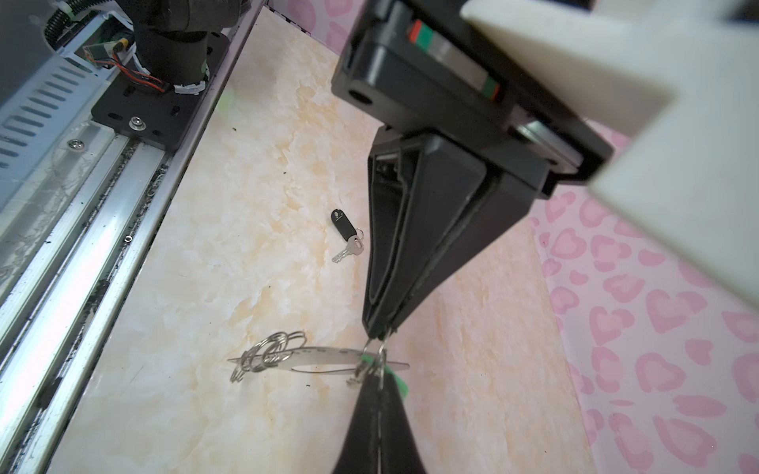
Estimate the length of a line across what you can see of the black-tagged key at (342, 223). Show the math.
Actual size ≈ 4.1 cm
Endpoints: (333, 210), (351, 236)
Size in pixels = √((351 − 333)² + (236 − 210)²) = 32 px
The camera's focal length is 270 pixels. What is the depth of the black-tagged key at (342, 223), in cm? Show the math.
Depth = focal length × actual size / size in pixels = 270 × 4.1 / 32 = 34.6 cm
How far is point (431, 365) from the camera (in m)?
0.360
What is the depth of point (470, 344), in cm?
41.5
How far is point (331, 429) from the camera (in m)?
0.268
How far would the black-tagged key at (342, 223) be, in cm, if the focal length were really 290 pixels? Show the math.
Depth = focal length × actual size / size in pixels = 290 × 4.1 / 32 = 37.2 cm
